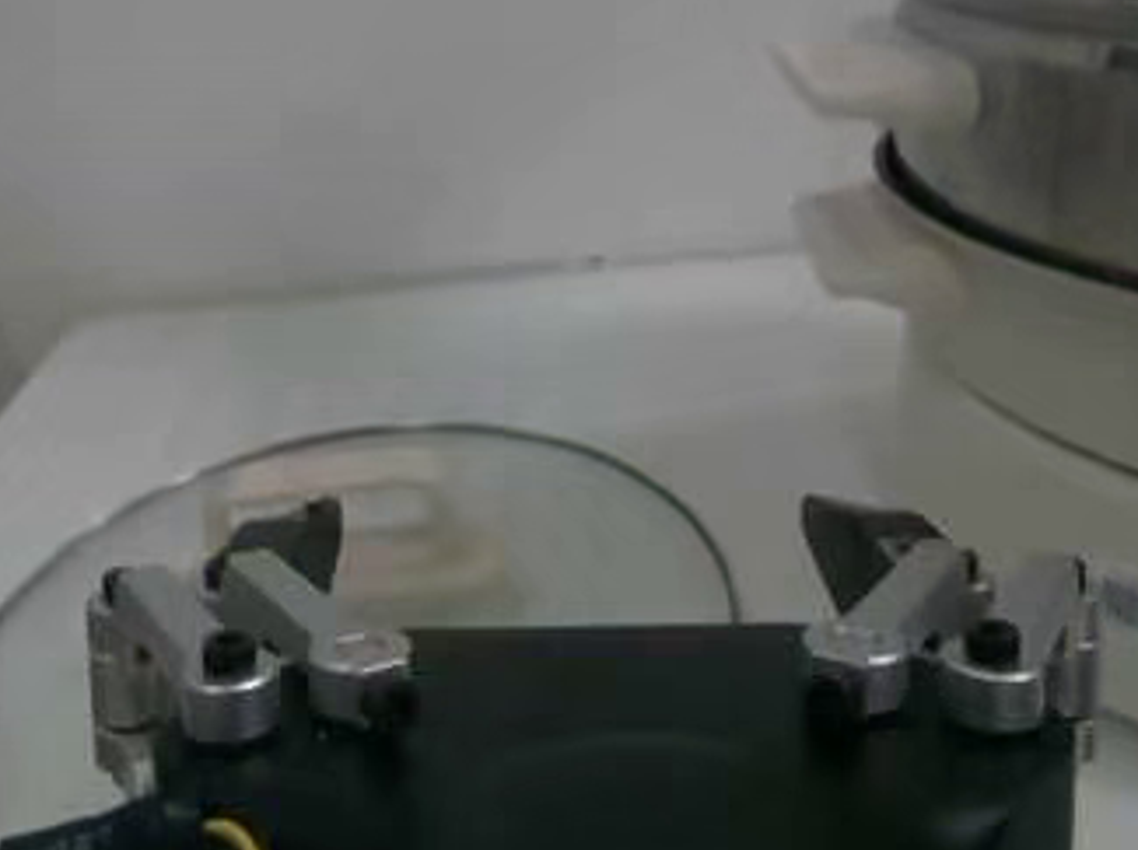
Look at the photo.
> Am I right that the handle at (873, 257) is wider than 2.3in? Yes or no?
no
